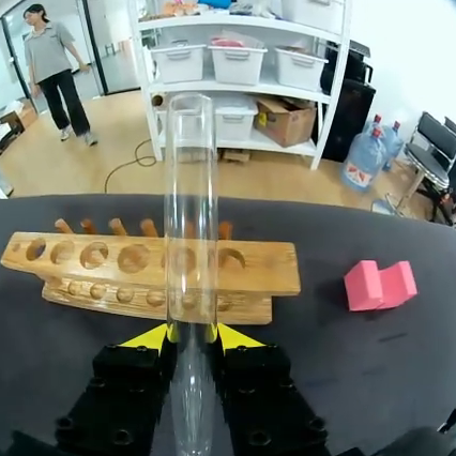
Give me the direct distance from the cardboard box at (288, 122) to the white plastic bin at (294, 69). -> The distance separating the cardboard box at (288, 122) and the white plastic bin at (294, 69) is roughly 13.9 inches.
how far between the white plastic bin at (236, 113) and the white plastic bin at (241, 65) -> The straight-line distance between the white plastic bin at (236, 113) and the white plastic bin at (241, 65) is 13.0 inches.
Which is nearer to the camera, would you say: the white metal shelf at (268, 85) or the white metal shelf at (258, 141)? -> Weighing the white metal shelf at (268, 85) against the white metal shelf at (258, 141) for camera distance, the nearer is the white metal shelf at (268, 85).
